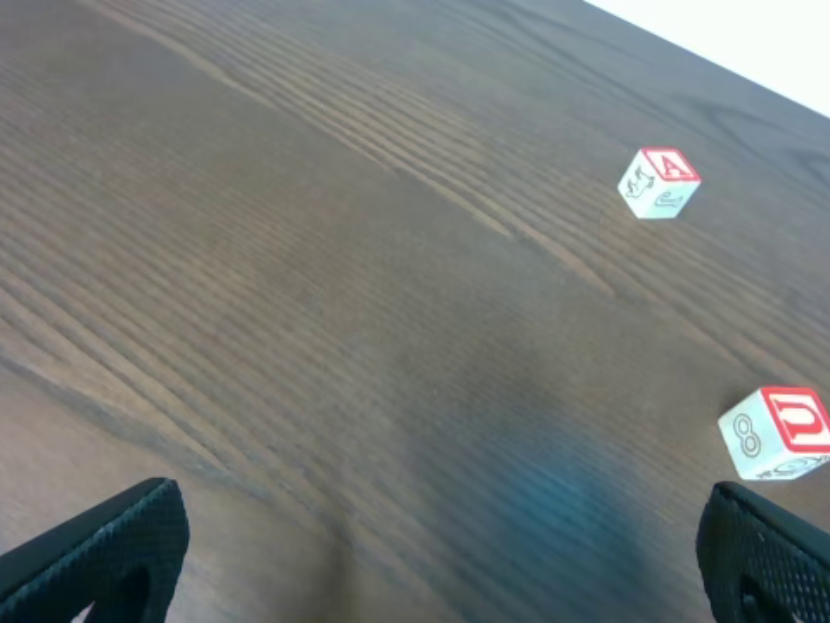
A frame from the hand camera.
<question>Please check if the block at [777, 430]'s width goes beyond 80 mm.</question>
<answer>no</answer>
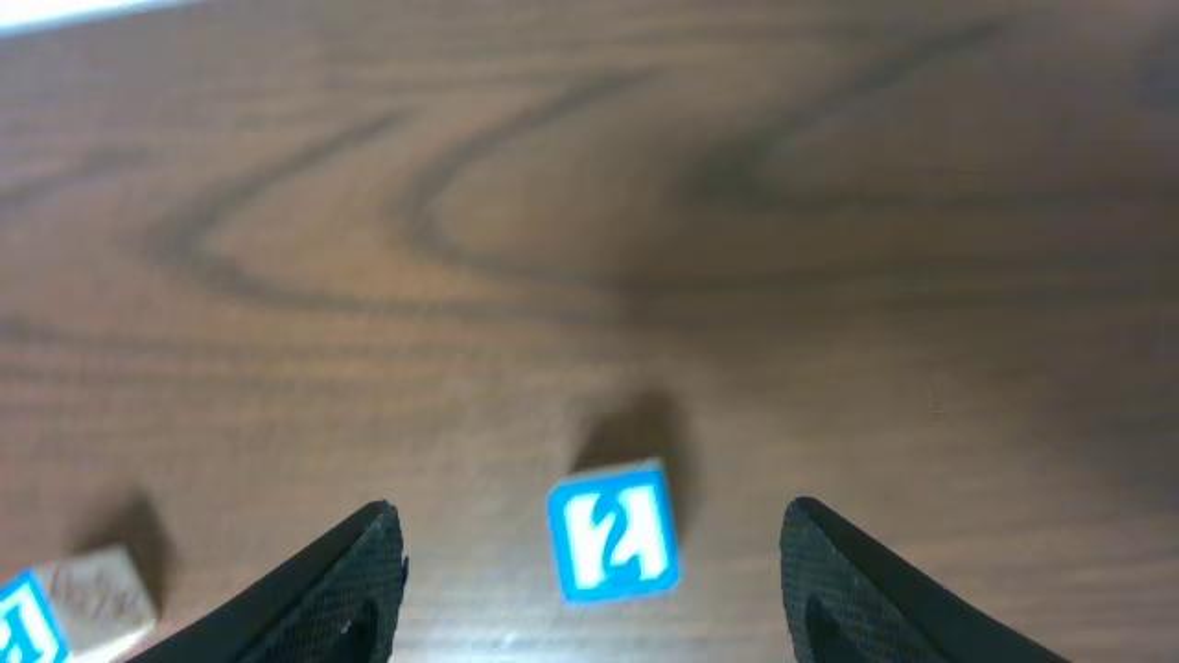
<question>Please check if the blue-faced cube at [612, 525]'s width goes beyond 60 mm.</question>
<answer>no</answer>
